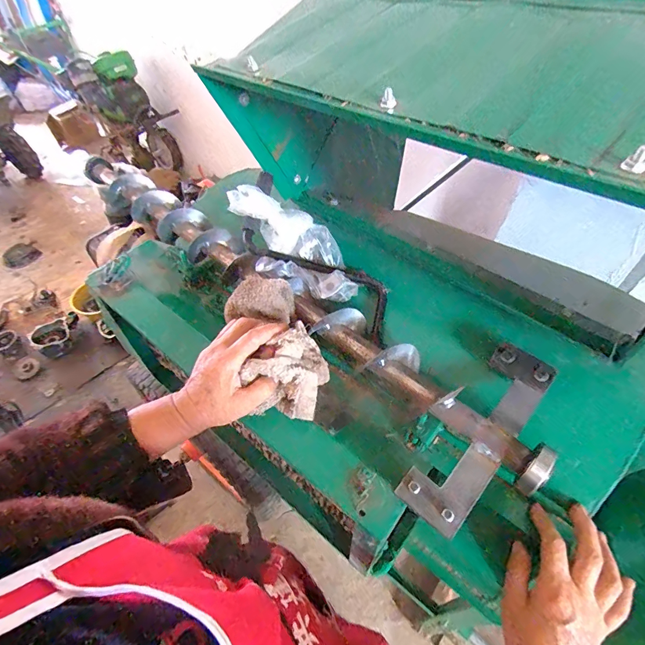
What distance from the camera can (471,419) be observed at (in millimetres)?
389

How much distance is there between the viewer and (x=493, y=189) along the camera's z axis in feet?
3.858

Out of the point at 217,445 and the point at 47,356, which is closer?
the point at 217,445

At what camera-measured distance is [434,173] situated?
120.7cm

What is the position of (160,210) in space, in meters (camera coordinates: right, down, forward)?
(-0.296, -0.206, 0.693)

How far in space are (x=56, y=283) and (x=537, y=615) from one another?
2814 millimetres

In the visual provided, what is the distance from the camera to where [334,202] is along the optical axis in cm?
61.2

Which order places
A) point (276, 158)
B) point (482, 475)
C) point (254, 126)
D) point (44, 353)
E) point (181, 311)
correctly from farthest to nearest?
point (44, 353)
point (181, 311)
point (276, 158)
point (254, 126)
point (482, 475)

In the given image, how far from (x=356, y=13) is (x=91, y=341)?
2070 mm

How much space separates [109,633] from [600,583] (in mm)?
408

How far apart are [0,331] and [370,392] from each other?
7.808 ft

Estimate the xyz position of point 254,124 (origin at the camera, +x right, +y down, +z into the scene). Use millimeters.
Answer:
(-90, -263, 501)

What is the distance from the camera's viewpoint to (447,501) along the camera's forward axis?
0.354 metres

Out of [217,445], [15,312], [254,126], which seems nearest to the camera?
[254,126]

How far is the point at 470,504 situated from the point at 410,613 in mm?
1117

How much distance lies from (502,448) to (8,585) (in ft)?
1.247

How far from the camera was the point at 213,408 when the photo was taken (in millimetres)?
404

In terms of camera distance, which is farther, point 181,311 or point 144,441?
point 181,311

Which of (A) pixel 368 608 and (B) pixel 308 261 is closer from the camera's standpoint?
(B) pixel 308 261

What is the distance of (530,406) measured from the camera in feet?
1.298

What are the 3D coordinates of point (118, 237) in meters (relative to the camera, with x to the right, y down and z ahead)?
(-0.540, -0.225, 1.003)

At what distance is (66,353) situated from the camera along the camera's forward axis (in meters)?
1.970

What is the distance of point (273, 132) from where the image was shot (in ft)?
1.717
